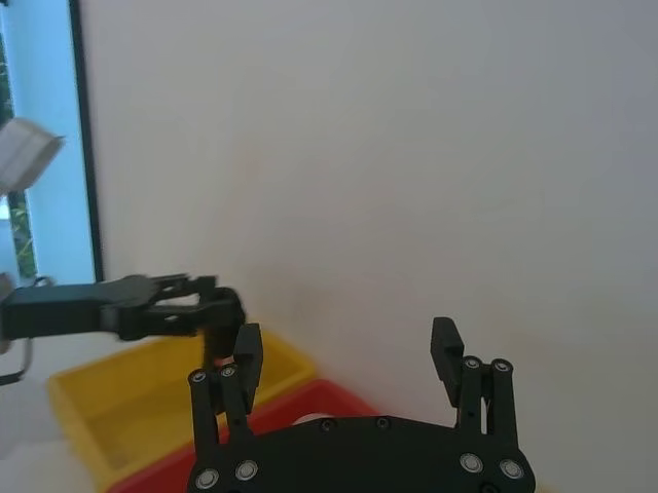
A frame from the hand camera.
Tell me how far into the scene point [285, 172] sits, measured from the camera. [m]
0.485

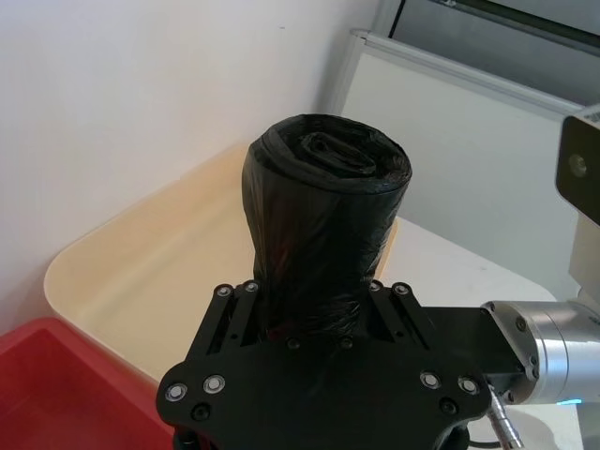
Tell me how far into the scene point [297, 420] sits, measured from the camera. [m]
0.087

